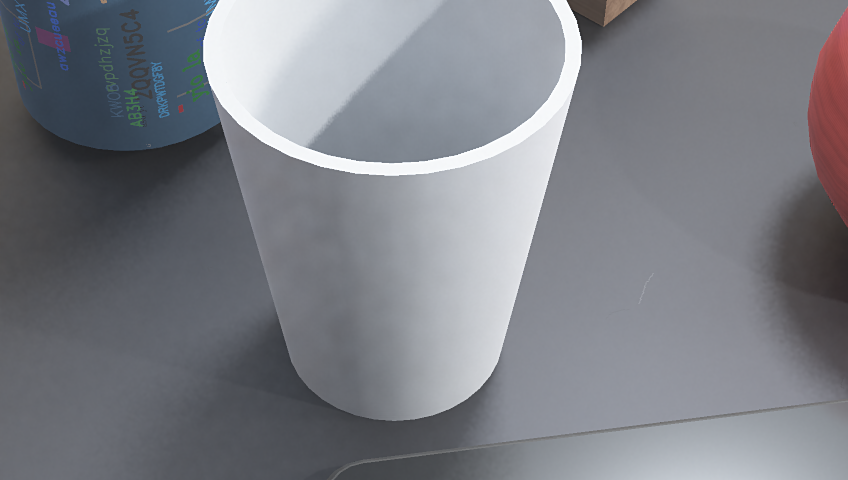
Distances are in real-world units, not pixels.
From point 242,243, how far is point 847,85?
14.5 centimetres

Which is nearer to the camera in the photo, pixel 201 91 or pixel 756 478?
pixel 756 478

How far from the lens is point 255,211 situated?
0.30m

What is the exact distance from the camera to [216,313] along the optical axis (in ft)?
1.19

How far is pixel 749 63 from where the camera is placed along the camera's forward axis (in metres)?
0.42

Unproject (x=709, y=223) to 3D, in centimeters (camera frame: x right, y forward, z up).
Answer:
(7.0, 38.3, 0.4)

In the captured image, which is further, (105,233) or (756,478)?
(105,233)

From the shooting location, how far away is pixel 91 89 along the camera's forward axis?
375 mm

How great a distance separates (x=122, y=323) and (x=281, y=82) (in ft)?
0.24

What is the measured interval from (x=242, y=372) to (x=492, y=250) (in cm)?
7.9

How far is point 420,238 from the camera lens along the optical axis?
28.7 cm

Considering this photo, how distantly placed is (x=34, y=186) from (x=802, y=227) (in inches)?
7.49

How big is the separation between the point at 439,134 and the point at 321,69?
32 mm

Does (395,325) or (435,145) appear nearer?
(395,325)

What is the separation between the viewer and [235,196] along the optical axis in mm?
388

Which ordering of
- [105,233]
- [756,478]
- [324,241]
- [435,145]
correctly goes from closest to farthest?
[324,241] → [756,478] → [435,145] → [105,233]

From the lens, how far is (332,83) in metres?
0.34

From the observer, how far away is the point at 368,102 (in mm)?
342

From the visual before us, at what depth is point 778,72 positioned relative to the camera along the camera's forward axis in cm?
42.1

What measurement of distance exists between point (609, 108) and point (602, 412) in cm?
9.8

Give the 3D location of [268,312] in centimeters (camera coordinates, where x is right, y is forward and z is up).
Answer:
(-3.6, 36.3, -1.7)

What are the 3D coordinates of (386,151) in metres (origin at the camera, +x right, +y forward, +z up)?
(-0.008, 0.352, 0.020)

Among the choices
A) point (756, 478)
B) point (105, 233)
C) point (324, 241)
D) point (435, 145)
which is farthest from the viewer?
point (105, 233)
